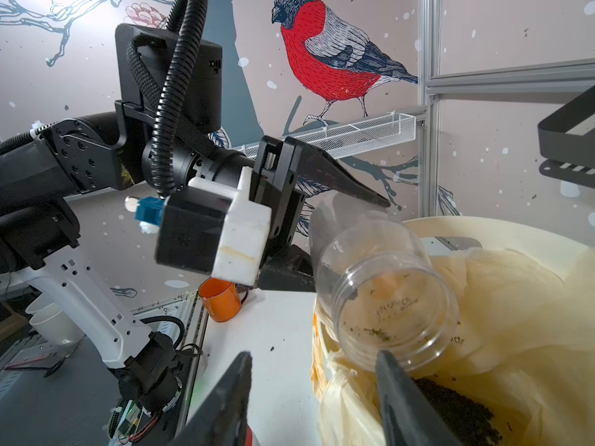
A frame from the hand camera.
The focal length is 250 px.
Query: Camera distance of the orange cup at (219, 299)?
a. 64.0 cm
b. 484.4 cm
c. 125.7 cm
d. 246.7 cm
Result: a
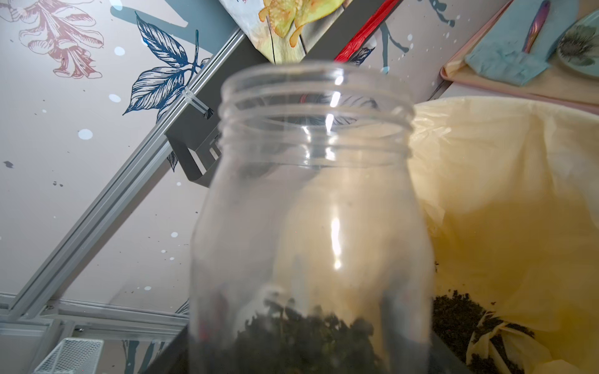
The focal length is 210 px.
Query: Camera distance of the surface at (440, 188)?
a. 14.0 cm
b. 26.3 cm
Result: b
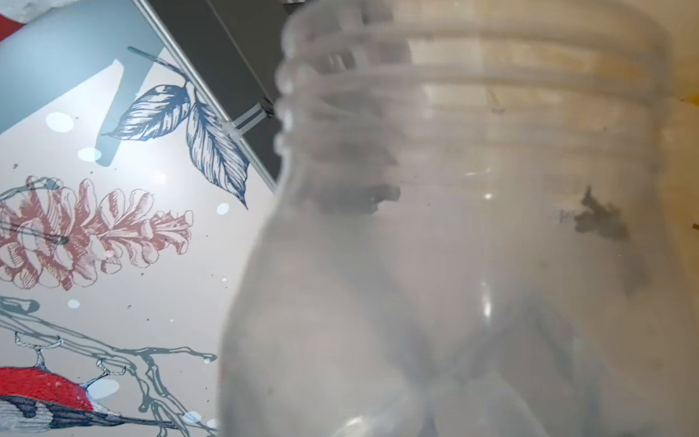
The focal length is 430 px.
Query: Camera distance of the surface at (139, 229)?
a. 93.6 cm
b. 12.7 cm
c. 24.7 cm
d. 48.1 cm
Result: d
